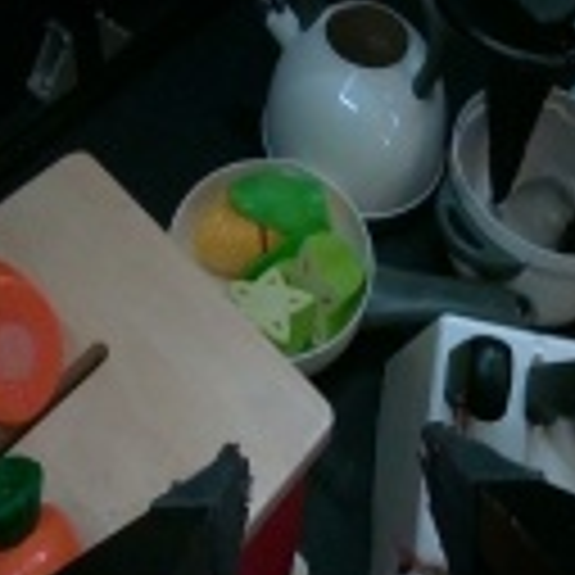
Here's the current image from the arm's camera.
If I'm looking through this camera, how far away is the spot at pixel (396, 151)?
Options: 33 in | 18 in | 10 in | 6 in
=> 18 in
Could you check if the spot at pixel (260, 255) is closer to the camera than 24 in?
Options: Yes | No
=> Yes
Could you estimate how far the spot at pixel (350, 169) is from the camera?
Options: 36 in | 51 in | 18 in | 26 in
=> 18 in
how far is the spot at pixel (350, 169) from the spot at pixel (133, 61) in real life
Options: 3 in | 7 in | 5 in | 10 in
=> 7 in
More than 15 in between the camera and the spot at pixel (151, 255)?
Options: No | Yes
=> No
Verify: the spot at pixel (133, 61) has smaller depth from the camera than the spot at pixel (142, 260).
Options: Yes | No
=> No
